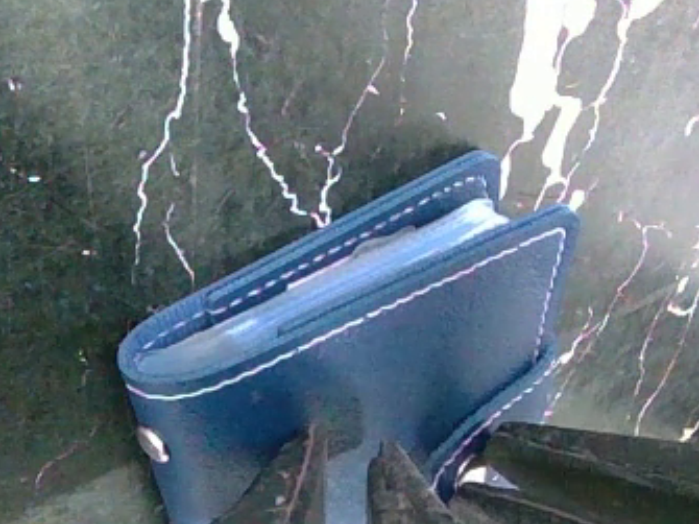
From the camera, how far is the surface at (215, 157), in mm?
123 millimeters.
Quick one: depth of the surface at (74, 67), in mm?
Depth: 105 millimeters.
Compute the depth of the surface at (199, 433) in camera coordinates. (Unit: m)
Roughly 0.129 meters from the viewpoint.
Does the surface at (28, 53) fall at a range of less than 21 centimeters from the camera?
Yes.
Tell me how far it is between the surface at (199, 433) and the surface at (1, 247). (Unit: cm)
Around 3.8 centimeters, point to point.
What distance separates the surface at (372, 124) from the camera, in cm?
Estimated at 13.9 centimeters.
